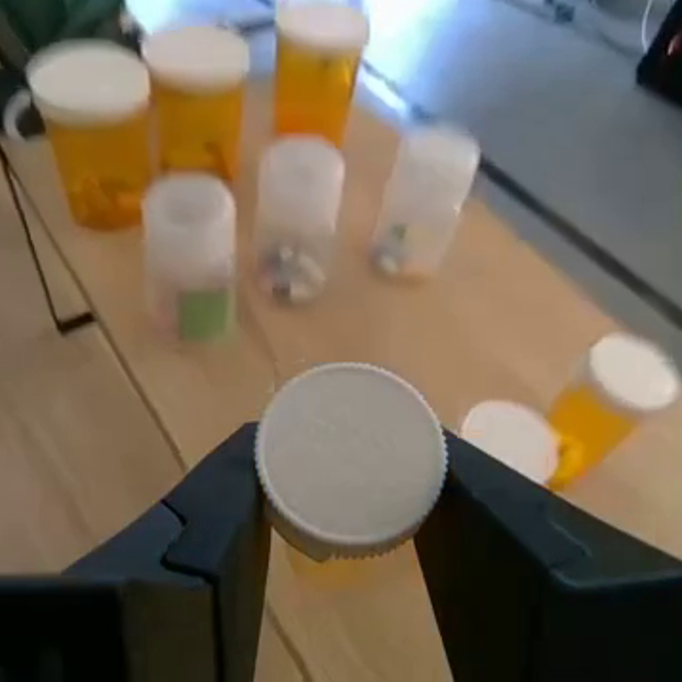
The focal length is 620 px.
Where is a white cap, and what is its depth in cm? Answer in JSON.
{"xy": [353, 454], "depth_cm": 8.5}
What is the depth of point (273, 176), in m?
0.227
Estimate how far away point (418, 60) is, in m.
2.363
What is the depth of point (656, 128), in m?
2.233
